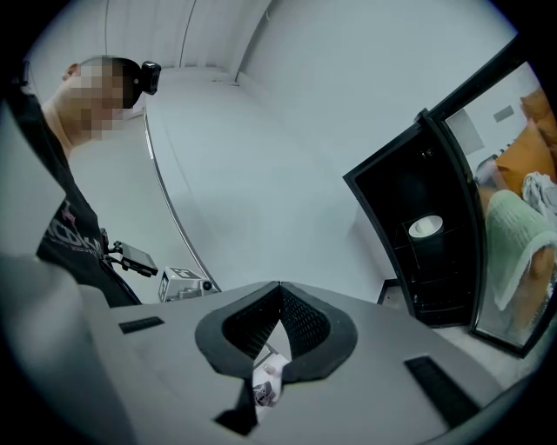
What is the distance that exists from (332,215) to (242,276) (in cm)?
66.5

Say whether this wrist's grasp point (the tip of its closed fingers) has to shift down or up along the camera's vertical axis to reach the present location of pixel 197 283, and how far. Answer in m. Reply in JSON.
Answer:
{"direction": "down", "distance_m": 0.057}

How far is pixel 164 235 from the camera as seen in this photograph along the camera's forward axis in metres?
0.51

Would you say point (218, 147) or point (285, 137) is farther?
point (285, 137)

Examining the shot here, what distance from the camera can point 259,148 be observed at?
0.79 metres

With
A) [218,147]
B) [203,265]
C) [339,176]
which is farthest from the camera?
[339,176]

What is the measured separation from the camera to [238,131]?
0.77 m

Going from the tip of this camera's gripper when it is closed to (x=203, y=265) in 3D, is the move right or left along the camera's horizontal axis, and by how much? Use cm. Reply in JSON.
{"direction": "left", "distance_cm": 28.5}

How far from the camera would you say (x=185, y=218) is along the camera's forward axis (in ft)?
1.54

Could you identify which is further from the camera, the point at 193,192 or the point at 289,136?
the point at 289,136

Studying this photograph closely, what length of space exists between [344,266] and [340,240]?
168 millimetres

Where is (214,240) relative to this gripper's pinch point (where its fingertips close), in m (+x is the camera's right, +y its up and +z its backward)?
(-0.255, -0.034, -0.389)

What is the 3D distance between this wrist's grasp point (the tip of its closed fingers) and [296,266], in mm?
544

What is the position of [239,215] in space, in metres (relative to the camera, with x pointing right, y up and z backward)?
(-0.179, 0.014, -0.578)

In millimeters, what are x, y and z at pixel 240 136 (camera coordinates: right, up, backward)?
(-254, 545, -758)

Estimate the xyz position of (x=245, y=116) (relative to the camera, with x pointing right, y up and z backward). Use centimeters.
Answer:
(-26.5, 81.7, -86.5)

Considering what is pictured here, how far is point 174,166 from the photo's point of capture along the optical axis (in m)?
0.51

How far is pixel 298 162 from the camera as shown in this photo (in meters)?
0.89

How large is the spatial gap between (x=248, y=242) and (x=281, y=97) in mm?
1275

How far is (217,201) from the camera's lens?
553 mm

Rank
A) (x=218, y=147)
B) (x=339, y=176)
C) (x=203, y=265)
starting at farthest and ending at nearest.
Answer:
(x=339, y=176)
(x=218, y=147)
(x=203, y=265)

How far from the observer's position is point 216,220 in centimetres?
52.5

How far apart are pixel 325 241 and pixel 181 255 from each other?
0.77 metres

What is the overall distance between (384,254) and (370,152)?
744mm

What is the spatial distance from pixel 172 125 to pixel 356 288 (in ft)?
5.13

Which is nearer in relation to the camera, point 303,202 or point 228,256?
point 228,256

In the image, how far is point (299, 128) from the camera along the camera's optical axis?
0.97 meters
